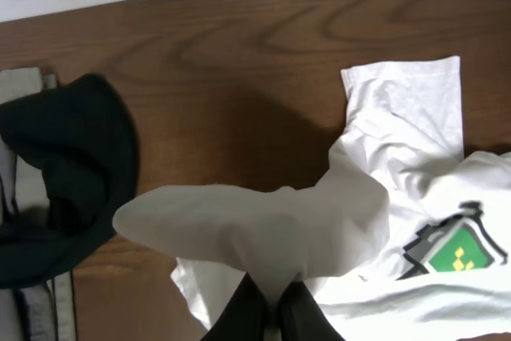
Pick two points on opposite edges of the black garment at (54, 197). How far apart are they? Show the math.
Real span ≈ 23.3 cm
Opposite edges: (37, 283), (79, 79)
Span in the image = √((79 − 37)² + (283 − 79)²) = 208 px
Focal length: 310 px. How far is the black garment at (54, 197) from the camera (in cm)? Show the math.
Distance from the camera = focal length × real span ÷ span in the image = 310 × 23.3 ÷ 208 = 34.7 cm
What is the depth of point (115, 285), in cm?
34.0
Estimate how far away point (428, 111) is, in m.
0.401
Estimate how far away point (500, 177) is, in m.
0.334
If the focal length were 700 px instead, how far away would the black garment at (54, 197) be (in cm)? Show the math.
Distance from the camera = focal length × real span ÷ span in the image = 700 × 23.3 ÷ 208 = 78.4 cm
